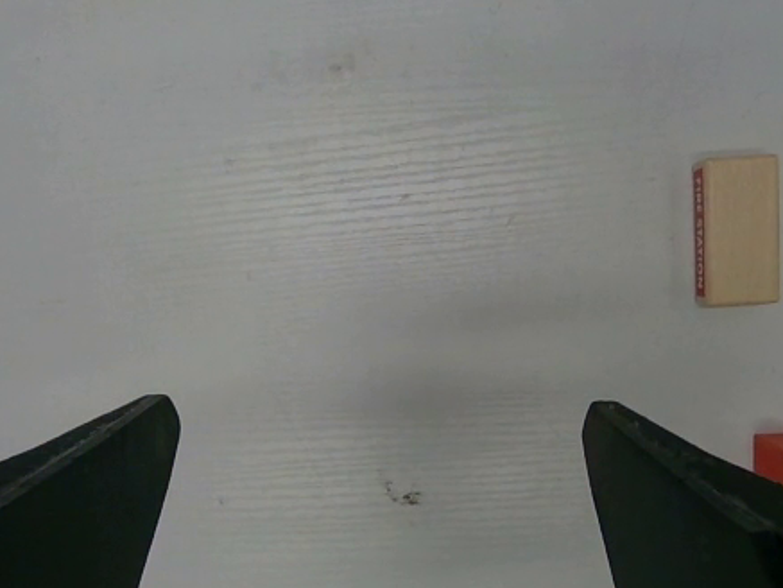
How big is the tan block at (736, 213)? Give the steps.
Real size ≈ 5.8 cm
Edges: (736, 158), (736, 305)
Size in pixels = 305 - 158 = 147 px
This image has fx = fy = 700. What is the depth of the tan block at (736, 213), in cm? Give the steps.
Distance = focal length · real size / size in pixels = 700 · 5.8 / 147 = 27.6 cm
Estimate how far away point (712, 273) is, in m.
0.279
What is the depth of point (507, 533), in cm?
30.6
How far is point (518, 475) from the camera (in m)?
0.304
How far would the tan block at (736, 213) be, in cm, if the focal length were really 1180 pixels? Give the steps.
Distance = focal length · real size / size in pixels = 1180 · 5.8 / 147 = 46.6 cm
